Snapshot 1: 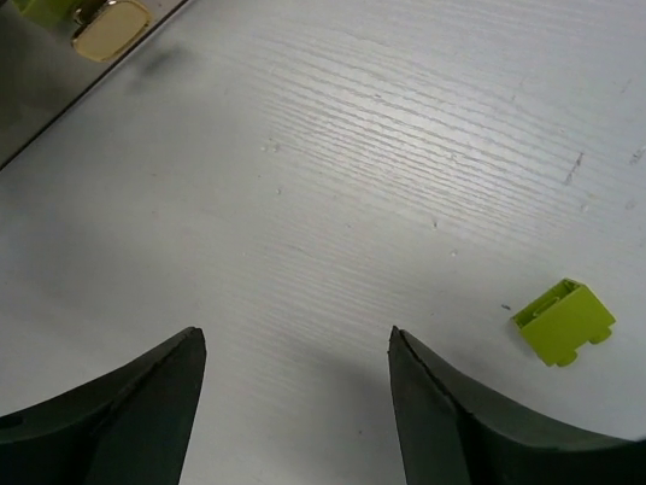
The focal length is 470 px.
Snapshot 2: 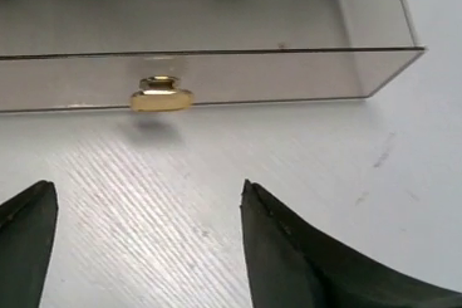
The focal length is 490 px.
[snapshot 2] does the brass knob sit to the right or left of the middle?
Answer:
left
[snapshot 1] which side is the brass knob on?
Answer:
left
